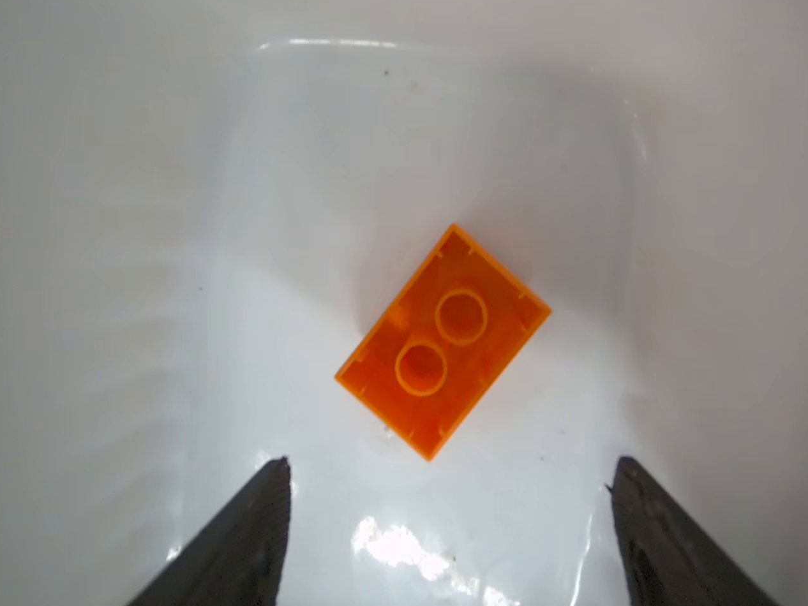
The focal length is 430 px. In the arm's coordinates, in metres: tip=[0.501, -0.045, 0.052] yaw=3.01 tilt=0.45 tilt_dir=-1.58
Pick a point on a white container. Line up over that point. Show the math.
White container: pixel (216, 74)
Where the gripper would land: (450, 451)
Error right in the picture ≈ -0.068 m
Error up in the picture ≈ 0.097 m
Picture right, in the arm's axes = (cos(yaw), sin(yaw)) = (cos(3.01), sin(3.01)) = (-0.991, 0.131)
Picture up, in the arm's axes = (-sin(yaw), cos(yaw)) = (-0.131, -0.991)
Move = error right * picture right + error up * picture up = -0.068 * (-0.991, 0.131) + 0.097 * (-0.131, -0.991) = (0.055, -0.105) m
Goal = tip + move = (0.501, -0.045) + (0.055, -0.105) = (0.556, -0.150) m
Length of the move = sqrt(0.055^2 + (-0.105)^2) = 0.119 m
Lined up before moving (within 0.02 m)? 0.119 >= 0.02, so no
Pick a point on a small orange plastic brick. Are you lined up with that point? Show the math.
Small orange plastic brick: pixel (462, 318)
Where the gripper would land: (450, 451)
Error right in the picture ≈ 0.004 m
Error up in the picture ≈ 0.033 m
Picture right, in the arm's axes = (cos(yaw), sin(yaw)) = (cos(3.01), sin(3.01)) = (-0.991, 0.131)
Picture up, in the arm's axes = (-sin(yaw), cos(yaw)) = (-0.131, -0.991)
Move = error right * picture right + error up * picture up = 0.004 * (-0.991, 0.131) + 0.033 * (-0.131, -0.991) = (-0.008, -0.032) m
Goal = tip + move = (0.501, -0.045) + (-0.008, -0.032) = (0.493, -0.077) m
Length of the move = sqrt((-0.008)^2 + (-0.032)^2) = 0.033 m
Lined up (within 0.02 m)? 0.033 >= 0.02, so no
